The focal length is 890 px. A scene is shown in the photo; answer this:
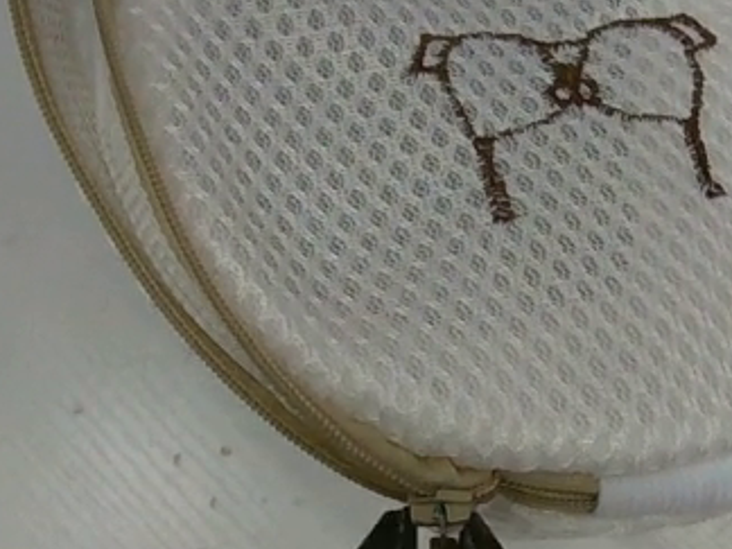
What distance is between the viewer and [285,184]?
149 millimetres

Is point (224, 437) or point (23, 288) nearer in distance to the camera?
point (224, 437)

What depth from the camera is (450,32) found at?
159 mm

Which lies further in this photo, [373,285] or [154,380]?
[154,380]

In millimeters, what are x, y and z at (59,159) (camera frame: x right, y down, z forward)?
(-101, -37, 311)

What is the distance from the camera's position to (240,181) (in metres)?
0.148

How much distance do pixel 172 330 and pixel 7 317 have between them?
0.182ft

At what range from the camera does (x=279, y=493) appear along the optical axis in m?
0.272

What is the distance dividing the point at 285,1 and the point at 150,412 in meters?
0.163

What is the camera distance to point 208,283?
14.2 centimetres

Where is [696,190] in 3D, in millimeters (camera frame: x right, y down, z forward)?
(57, -14, 152)

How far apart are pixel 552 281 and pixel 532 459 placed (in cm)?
2.9

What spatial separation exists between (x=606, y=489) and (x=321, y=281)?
0.056m

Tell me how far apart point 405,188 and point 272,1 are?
0.132ft

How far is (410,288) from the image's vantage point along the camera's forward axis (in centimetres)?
14.4

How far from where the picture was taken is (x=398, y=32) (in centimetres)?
15.9

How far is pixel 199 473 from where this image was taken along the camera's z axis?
277 millimetres

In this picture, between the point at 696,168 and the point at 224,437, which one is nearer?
the point at 696,168

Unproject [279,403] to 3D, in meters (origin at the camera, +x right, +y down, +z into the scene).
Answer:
(-0.014, 0.020, 0.141)

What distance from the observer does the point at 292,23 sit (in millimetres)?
158

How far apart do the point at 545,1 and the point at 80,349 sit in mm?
194

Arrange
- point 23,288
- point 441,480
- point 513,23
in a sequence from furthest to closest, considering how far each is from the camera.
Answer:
point 23,288
point 513,23
point 441,480

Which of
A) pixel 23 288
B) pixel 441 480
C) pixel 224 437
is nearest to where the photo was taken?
pixel 441 480
